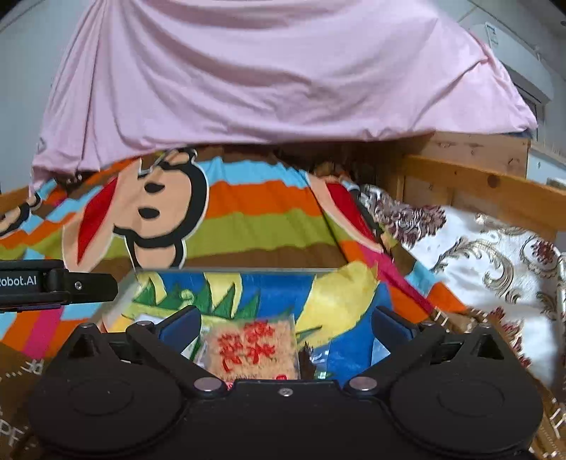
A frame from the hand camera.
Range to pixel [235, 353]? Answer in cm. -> 20.1 cm, roughly.
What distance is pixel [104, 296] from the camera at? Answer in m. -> That's 0.135 m.
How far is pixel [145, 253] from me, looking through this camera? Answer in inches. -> Somewhere near 16.0 in.
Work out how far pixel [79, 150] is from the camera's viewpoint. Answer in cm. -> It's 59.8 cm away.
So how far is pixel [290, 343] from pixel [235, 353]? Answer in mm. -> My estimate is 46 mm.
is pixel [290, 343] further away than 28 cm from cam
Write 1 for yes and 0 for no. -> 0
